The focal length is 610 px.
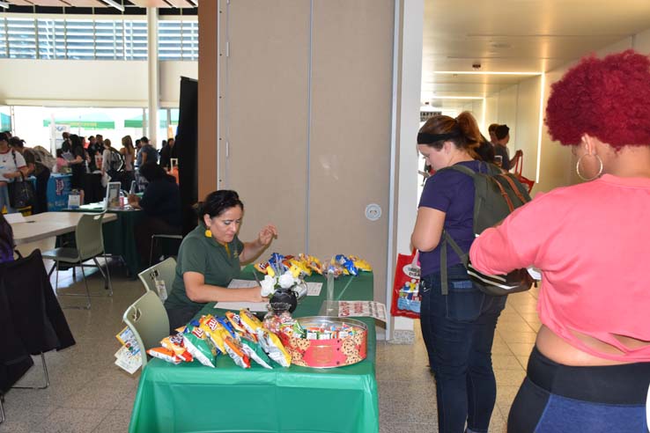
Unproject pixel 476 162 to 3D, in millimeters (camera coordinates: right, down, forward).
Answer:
(601, -214, 2396)

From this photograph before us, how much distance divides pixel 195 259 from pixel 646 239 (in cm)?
207

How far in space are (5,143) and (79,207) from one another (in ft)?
10.1

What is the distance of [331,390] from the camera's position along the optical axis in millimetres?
1862

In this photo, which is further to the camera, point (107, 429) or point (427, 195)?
point (107, 429)

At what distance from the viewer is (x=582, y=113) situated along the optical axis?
4.37 ft

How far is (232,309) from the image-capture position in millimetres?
2625

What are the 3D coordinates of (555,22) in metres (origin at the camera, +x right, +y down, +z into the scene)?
(3.11, -2.62, 8.18)

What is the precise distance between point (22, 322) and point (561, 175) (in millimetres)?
10771

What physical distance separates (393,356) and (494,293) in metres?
2.44

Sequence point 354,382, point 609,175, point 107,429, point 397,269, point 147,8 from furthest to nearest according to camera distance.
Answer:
point 147,8 > point 397,269 > point 107,429 > point 354,382 > point 609,175

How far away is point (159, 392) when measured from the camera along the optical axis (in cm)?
190

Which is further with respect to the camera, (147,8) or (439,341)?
(147,8)

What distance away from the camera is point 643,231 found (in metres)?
1.26

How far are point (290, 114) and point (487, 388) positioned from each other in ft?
8.46

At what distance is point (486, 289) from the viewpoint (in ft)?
6.26

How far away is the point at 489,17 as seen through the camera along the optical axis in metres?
7.90

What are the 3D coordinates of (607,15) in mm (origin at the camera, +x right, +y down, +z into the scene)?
(3606, -2571, 7738)

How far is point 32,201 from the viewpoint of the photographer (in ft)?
31.9

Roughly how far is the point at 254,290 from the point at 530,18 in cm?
668

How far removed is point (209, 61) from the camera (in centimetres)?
445

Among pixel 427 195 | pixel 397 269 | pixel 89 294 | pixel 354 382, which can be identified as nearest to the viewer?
pixel 354 382

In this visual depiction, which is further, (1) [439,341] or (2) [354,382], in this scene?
(1) [439,341]
